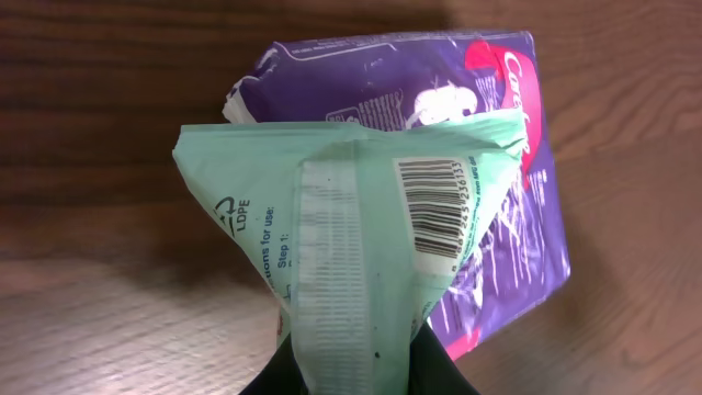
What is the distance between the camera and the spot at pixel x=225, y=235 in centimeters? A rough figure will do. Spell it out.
fourteen centimetres
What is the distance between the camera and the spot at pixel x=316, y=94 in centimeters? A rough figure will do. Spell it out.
eleven centimetres
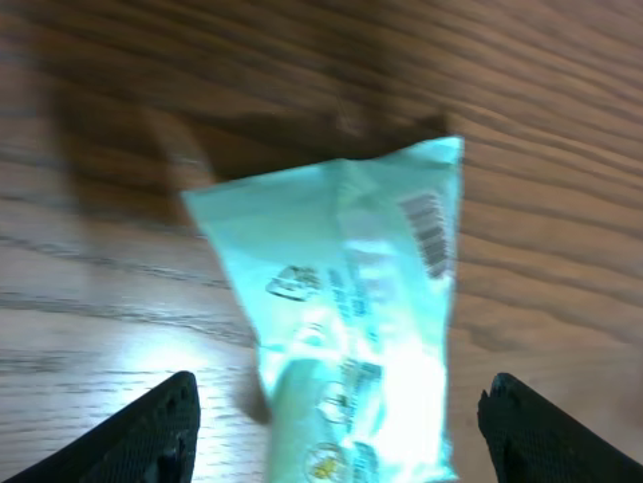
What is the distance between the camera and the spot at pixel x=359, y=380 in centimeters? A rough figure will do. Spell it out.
thirteen centimetres
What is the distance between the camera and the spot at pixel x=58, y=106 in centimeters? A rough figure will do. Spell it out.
eleven centimetres
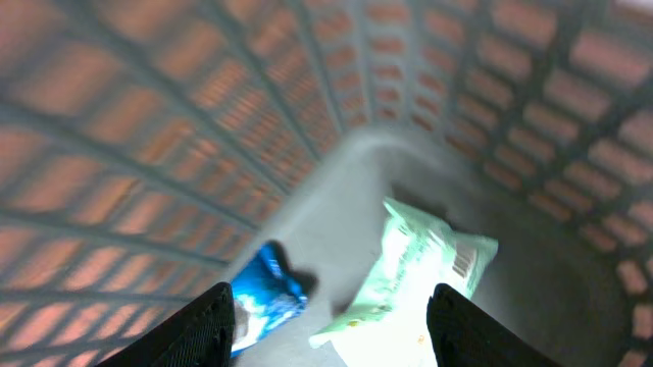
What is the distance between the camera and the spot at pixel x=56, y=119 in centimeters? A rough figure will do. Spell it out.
eleven centimetres
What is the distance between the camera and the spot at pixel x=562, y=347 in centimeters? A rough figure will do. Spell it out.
twenty-one centimetres
